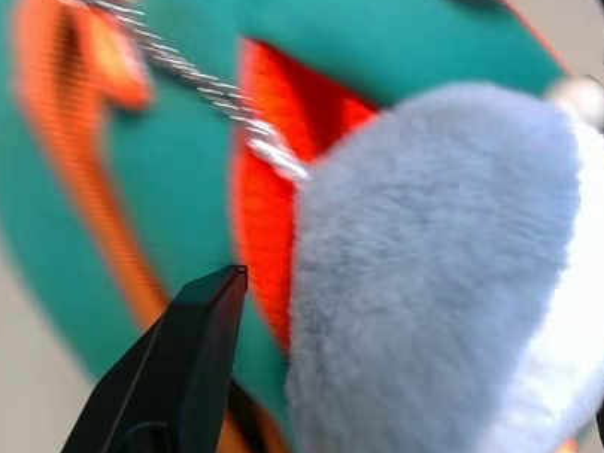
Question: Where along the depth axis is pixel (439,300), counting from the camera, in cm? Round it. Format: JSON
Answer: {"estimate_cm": 9}

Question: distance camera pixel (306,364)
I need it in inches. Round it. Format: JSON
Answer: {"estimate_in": 4}

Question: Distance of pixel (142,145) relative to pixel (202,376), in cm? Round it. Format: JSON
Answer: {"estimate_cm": 5}

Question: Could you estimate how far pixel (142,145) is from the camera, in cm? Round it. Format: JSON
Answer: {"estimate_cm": 12}

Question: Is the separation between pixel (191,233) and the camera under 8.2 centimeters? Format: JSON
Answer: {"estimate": false}

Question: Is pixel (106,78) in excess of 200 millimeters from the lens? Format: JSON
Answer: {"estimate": false}

